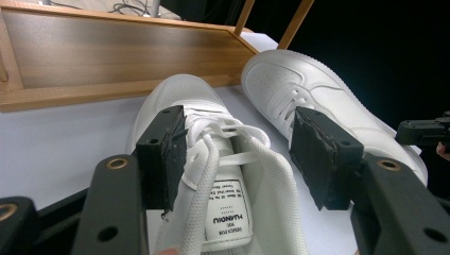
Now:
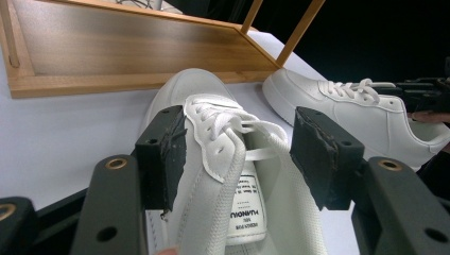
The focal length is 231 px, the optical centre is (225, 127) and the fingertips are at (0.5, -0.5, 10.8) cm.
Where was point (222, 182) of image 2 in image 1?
[195, 189]
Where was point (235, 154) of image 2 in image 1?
[207, 161]
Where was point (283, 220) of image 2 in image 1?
[267, 224]
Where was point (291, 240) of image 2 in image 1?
[274, 244]
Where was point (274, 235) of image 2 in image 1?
[260, 238]
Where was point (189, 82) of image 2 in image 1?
[176, 88]
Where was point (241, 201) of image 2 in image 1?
[224, 206]
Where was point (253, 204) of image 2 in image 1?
[237, 209]
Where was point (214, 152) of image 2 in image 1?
[190, 159]
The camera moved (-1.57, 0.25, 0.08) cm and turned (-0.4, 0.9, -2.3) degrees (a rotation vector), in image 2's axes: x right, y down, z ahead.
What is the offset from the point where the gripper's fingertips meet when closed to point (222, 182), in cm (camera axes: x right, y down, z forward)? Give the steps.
Match in image 1: (195, 189)
Lens distortion: small
With the camera's turn undone = (195, 189) rotated by (0.4, -0.9, 2.3) degrees = (189, 186)
Shift in x = 189 - 222 = -33 px
Pixels from centre = 189 - 225 = -36 px
Depth = (focal length * move right - pixels from centre * move ahead) / shift = (231 * (-1.57) - (-36) * 0.08) / (-33) = (-362.67 - (-2.88)) / (-33) = -359.79 / (-33) = 10.9 cm
Right of the camera = (x - centre x) * depth / focal length = (222 - 225) * 10.9 / 231 = -0.1 cm
Down from the camera = (y - centre y) * depth / focal length = (182 - 127) * 10.9 / 231 = 2.6 cm
From the fingertips = (right, down, depth) - fingertips = (-0.1, 2.6, 10.9) - (0.5, -0.5, 10.8) = (-0.6, 3.1, 0.1) cm
Would the fingertips close on that exact spot? no
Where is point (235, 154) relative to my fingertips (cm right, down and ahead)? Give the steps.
Match in image 1: (207, 161)
Lens distortion: small
With the camera's turn undone = (207, 161) rotated by (0.4, -0.9, 2.3) degrees = (202, 159)
Shift in x = 202 - 235 = -33 px
Pixels from centre = 202 - 225 = -23 px
Depth = (focal length * move right - pixels from centre * move ahead) / shift = (231 * (-1.57) - (-23) * 0.08) / (-33) = (-362.67 - (-1.84)) / (-33) = -360.83 / (-33) = 10.9 cm
Right of the camera = (x - centre x) * depth / focal length = (235 - 225) * 10.9 / 231 = 0.5 cm
Down from the camera = (y - centre y) * depth / focal length = (154 - 127) * 10.9 / 231 = 1.3 cm
From the fingertips = (right, down, depth) - fingertips = (0.5, 1.3, 10.9) - (0.5, -0.5, 10.8) = (0.0, 1.8, 0.1) cm
Would the fingertips close on that exact spot? maybe
